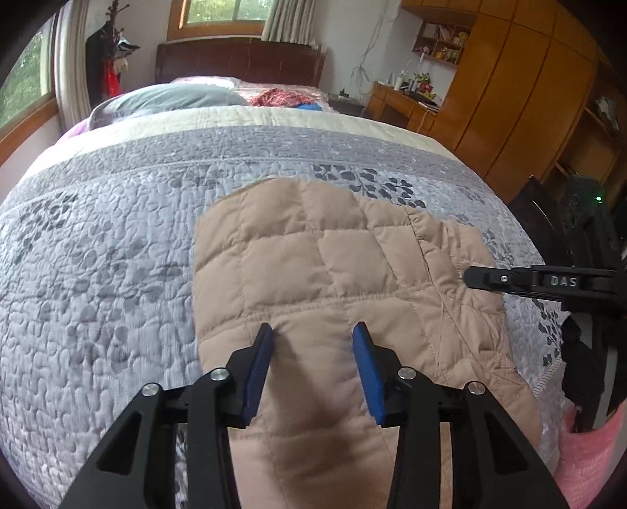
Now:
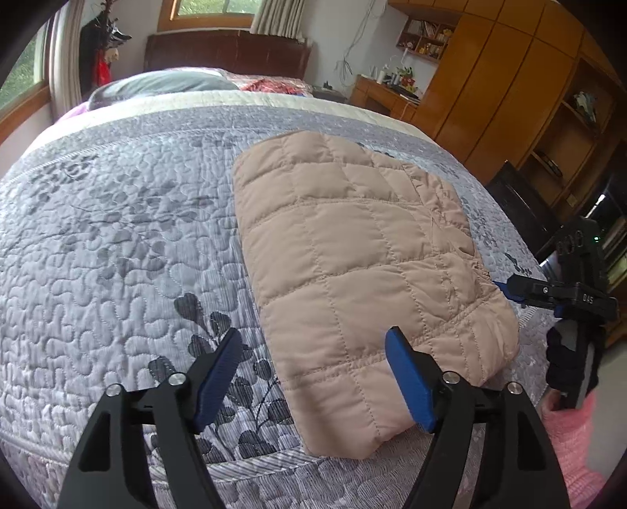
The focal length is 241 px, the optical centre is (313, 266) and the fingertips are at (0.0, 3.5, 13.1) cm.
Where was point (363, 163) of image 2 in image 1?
[351, 224]
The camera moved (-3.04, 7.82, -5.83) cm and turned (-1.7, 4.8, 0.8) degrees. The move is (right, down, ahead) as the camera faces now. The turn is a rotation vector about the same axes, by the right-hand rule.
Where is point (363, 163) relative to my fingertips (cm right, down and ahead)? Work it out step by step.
Match in image 1: (351, 224)
Lens distortion: too large to triangulate
Depth: about 23.7 cm
Right of the camera: about 5.4 cm
Down from the camera: about -11.0 cm
From the fingertips = (right, down, depth) - fingertips = (5.4, -11.0, 23.7) - (0.0, 3.5, 13.1) = (5.4, -14.5, 10.6) cm
Between the fingers? no
